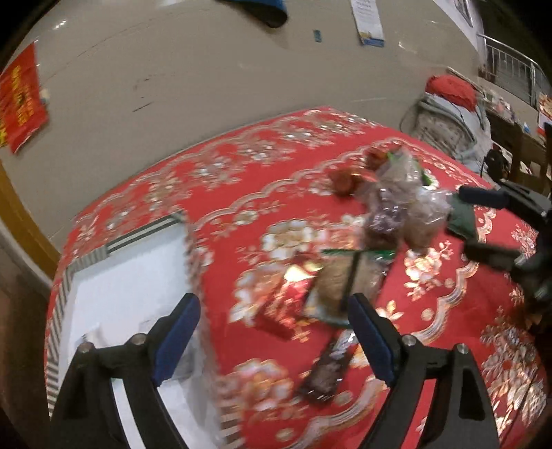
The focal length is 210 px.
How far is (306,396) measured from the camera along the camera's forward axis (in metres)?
0.115

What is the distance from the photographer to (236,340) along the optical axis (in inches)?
6.25

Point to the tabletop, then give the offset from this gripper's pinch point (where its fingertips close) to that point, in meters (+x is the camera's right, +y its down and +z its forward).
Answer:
(242,193), offset (-0.044, -0.098, 0.167)

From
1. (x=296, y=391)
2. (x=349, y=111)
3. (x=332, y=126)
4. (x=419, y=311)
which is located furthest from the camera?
(x=349, y=111)

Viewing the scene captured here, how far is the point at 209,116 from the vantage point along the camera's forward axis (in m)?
0.475

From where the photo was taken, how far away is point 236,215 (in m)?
0.266

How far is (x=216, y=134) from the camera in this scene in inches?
20.30

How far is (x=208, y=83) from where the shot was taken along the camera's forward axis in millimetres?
417

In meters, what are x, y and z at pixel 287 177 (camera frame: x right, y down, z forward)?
(0.022, -0.091, 0.311)

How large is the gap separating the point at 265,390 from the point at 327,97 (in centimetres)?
78.8

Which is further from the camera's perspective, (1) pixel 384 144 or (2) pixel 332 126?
(2) pixel 332 126

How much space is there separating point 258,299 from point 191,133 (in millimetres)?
486

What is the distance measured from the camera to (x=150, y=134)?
0.423 metres

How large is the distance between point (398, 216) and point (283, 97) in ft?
1.763

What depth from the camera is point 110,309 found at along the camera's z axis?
18.5cm

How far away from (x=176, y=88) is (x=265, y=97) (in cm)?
25.5

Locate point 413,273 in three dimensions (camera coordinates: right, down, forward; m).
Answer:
(0.139, 0.035, 0.174)

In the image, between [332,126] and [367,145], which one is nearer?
[367,145]
